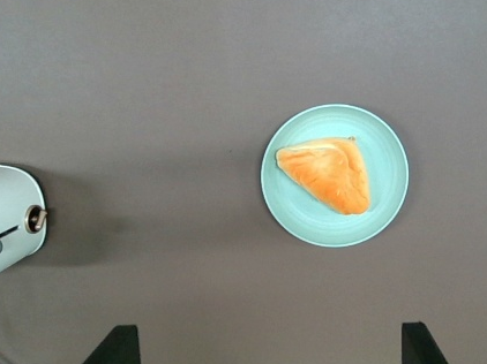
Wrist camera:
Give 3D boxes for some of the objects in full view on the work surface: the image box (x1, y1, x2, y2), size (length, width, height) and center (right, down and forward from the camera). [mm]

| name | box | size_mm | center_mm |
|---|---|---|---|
| light green plate | [261, 105, 409, 247] | [198, 196, 22] | [127, -7, 609] |

